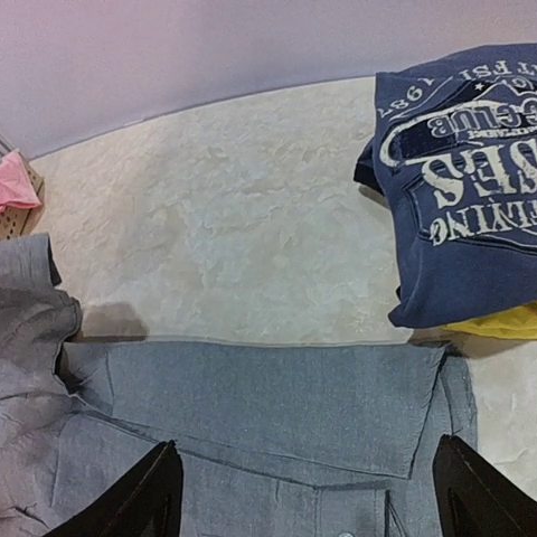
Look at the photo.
**After a forward step of 53mm, would the gripper's fingertips sit beyond the grey cloth at [303, 441]? Return JSON.**
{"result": false}

**Keeping the grey cloth at [303, 441] where it is, which way must the navy printed tee be moved to reach it, right or left? Return JSON.**
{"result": "left"}

**Going by the picture alone, is the grey cloth at [303, 441] up or down from the navy printed tee? One word. Return JSON.**
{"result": "down"}

